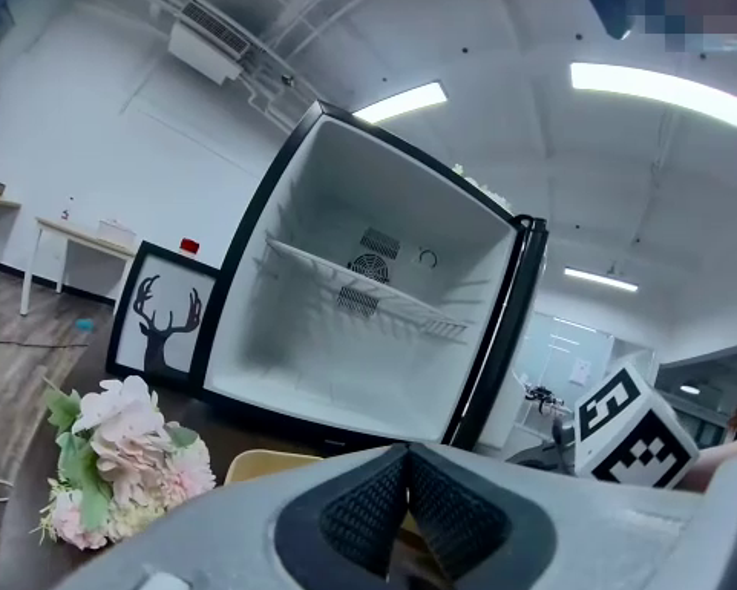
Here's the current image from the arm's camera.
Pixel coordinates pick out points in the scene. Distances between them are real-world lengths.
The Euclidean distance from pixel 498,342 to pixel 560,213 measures 4.22 metres.
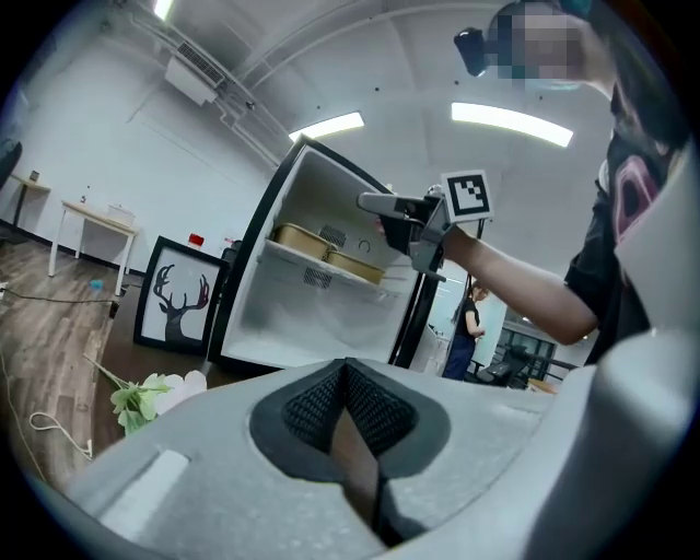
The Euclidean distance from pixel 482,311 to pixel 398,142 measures 4.84 metres.
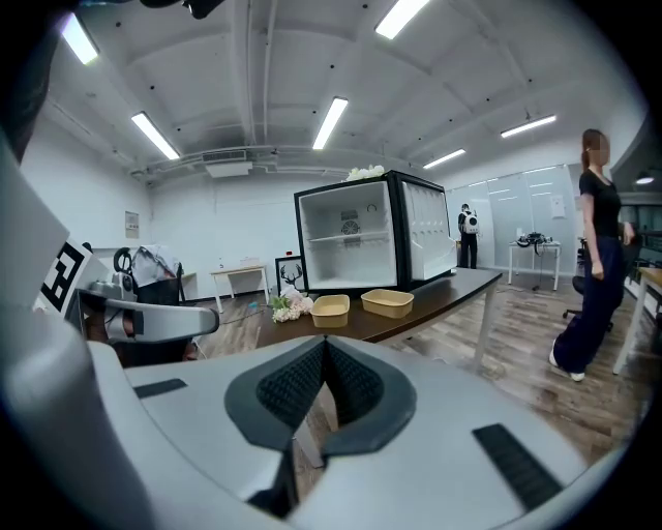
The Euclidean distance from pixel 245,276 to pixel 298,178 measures 2.70 metres.
